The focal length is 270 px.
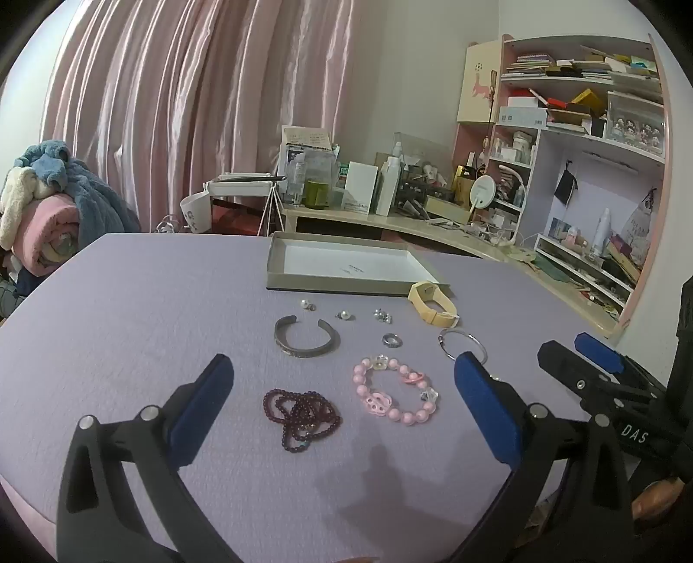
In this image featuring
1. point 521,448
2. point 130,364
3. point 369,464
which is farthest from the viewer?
point 130,364

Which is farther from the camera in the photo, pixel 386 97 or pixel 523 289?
pixel 386 97

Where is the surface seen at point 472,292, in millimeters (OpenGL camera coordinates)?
(249, -19, -480)

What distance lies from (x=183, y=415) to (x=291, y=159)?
3.204ft

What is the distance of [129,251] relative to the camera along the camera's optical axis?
1.285 feet

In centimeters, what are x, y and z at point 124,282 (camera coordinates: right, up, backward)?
(-34.1, 0.1, -30.5)

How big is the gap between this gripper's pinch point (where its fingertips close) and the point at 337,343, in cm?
16.5

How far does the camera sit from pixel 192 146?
0.872 meters

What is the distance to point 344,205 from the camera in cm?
97.3

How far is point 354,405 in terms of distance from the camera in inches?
8.66

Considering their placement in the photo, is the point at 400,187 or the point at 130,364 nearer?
the point at 130,364

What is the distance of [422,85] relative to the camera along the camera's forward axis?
1071mm

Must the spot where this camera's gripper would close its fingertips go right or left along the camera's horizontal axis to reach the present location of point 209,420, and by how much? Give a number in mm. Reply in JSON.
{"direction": "left", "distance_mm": 48}

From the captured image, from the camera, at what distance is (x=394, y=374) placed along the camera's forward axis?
10.32 inches

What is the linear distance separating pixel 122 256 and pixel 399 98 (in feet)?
4.373

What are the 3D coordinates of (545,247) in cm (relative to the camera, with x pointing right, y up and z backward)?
(82.9, 14.9, -87.3)

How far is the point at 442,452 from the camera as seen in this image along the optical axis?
181mm

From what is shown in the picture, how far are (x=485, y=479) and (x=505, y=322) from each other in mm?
307

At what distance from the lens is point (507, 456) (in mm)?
58

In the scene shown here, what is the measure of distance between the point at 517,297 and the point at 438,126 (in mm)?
1132

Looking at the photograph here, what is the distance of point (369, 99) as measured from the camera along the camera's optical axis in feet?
3.477

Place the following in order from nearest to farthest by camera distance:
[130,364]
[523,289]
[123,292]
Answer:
[130,364]
[123,292]
[523,289]

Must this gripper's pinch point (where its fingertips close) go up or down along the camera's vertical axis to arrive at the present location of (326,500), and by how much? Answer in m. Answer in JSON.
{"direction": "down", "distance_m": 0.113}

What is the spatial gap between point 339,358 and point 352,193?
2.623ft

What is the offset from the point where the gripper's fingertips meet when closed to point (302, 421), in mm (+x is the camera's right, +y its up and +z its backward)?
(-34, -77, -63)

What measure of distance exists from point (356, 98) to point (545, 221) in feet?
3.508

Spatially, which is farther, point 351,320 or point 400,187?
point 400,187
